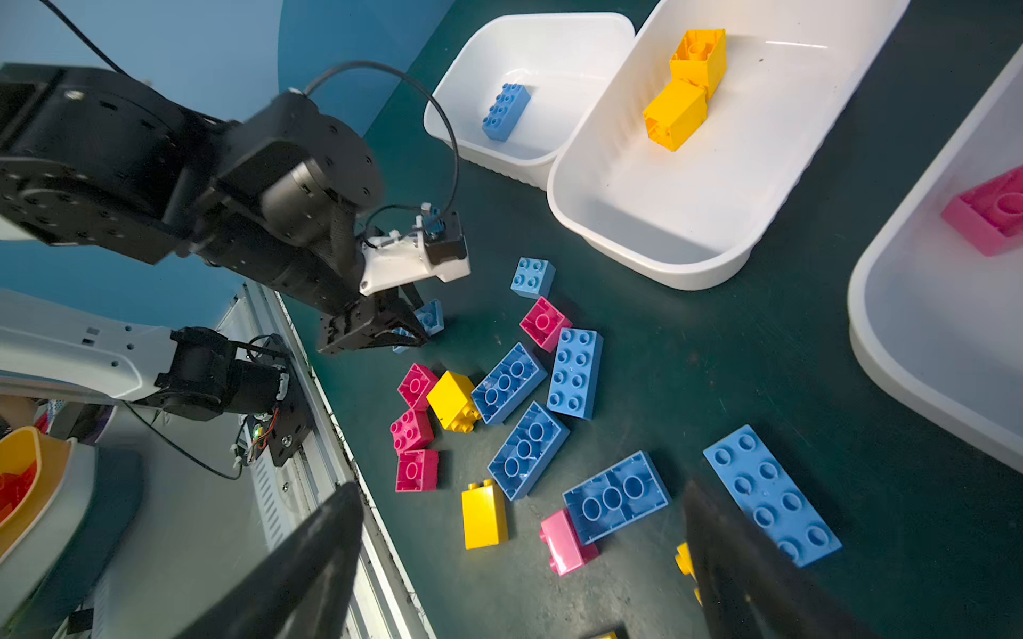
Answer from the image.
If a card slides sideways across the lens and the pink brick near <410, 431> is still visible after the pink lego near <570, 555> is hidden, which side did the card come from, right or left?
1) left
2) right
2

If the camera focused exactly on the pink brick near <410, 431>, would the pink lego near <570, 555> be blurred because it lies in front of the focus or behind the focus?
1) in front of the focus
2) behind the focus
1

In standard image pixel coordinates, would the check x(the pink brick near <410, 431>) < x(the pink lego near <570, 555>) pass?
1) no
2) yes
2

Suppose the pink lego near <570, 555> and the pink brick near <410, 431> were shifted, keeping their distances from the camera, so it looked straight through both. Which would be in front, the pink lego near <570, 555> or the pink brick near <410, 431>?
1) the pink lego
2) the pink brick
1

